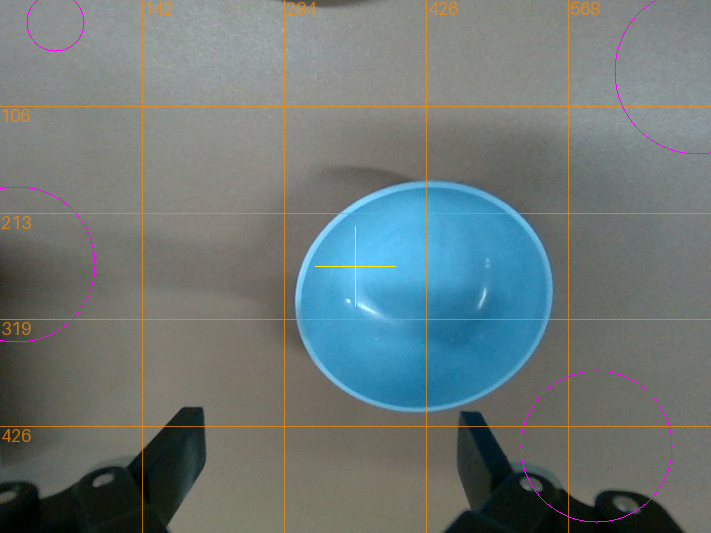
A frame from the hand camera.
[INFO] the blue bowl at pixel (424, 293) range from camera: 279 millimetres.
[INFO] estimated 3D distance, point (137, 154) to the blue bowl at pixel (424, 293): 194 millimetres.
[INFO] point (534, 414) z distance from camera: 319 millimetres.
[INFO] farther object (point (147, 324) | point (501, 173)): Point (147, 324).
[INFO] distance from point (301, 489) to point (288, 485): 11 millimetres.
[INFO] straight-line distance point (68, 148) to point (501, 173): 257 millimetres.
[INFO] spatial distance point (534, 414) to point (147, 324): 287 millimetres.
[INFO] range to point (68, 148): 252 millimetres.
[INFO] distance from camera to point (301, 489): 351 millimetres.
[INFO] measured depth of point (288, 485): 350 millimetres.
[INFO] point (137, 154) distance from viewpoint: 253 millimetres.
